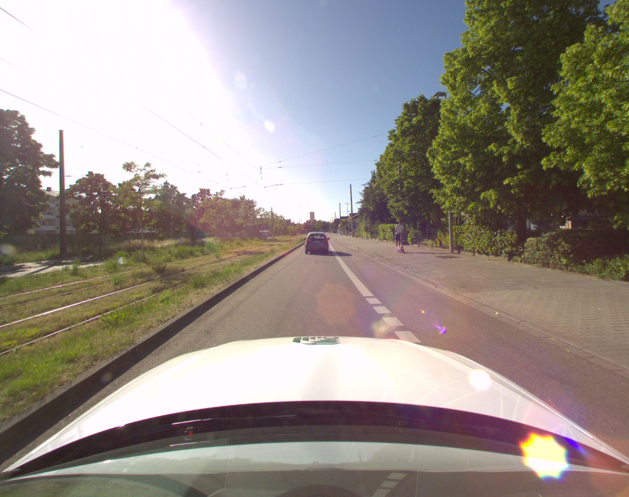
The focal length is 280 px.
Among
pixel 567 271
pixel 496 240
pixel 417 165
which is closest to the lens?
pixel 567 271

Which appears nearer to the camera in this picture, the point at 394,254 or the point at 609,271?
the point at 609,271

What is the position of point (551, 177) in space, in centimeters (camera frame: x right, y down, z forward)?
(695, -206, 822)

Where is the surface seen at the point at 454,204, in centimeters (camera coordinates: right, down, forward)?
(657, -208, 1326)

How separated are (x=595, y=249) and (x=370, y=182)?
38.0 meters

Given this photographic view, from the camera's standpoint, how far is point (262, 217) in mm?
51735

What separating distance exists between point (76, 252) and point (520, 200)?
36.8m

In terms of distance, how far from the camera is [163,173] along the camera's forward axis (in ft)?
58.4

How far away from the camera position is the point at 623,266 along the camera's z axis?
704cm

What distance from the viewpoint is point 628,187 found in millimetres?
5901

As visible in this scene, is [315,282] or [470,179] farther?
[470,179]

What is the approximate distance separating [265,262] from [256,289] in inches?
205

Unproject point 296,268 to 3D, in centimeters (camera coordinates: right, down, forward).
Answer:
(-75, 78, 1177)

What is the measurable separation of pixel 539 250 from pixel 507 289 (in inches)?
166

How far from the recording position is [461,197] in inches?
465

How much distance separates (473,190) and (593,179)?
4.36 metres

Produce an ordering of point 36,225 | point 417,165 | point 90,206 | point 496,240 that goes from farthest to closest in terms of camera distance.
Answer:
1. point 90,206
2. point 36,225
3. point 417,165
4. point 496,240

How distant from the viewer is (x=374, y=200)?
3834cm

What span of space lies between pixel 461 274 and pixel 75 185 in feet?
130

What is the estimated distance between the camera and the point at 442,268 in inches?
392

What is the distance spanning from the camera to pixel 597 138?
6.03 metres

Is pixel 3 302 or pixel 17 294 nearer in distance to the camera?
pixel 3 302

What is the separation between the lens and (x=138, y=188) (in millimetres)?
17194
